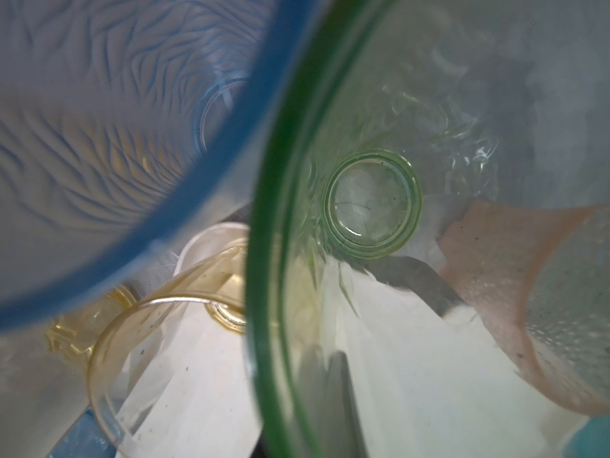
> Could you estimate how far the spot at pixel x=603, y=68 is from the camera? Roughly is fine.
0.15 meters
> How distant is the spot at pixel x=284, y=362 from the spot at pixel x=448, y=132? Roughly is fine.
0.15 meters
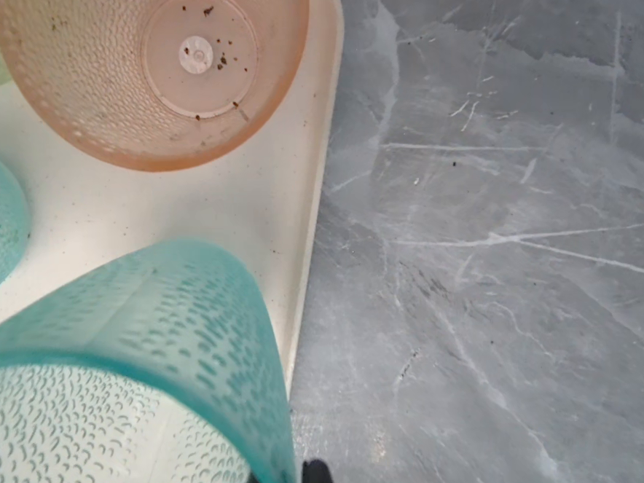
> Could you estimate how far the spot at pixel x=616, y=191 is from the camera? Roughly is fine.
0.22 meters
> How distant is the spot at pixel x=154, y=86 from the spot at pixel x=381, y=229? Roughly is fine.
0.11 meters
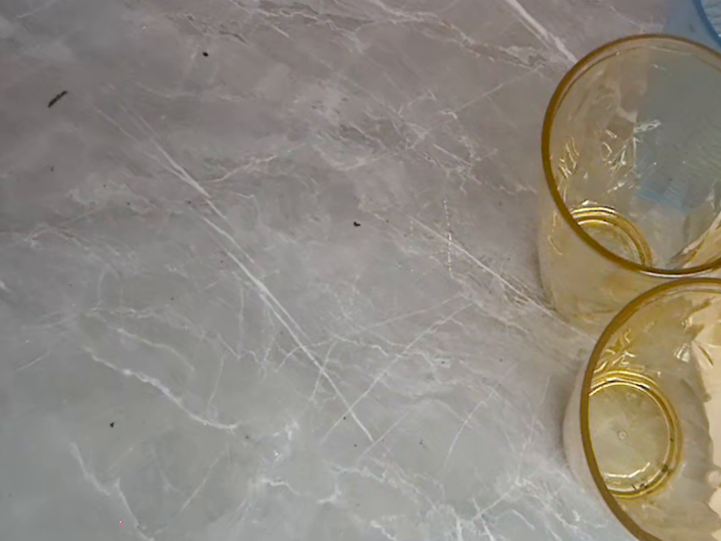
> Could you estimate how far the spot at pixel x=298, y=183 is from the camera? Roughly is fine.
0.38 meters
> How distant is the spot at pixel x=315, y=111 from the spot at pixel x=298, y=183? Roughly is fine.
0.04 meters
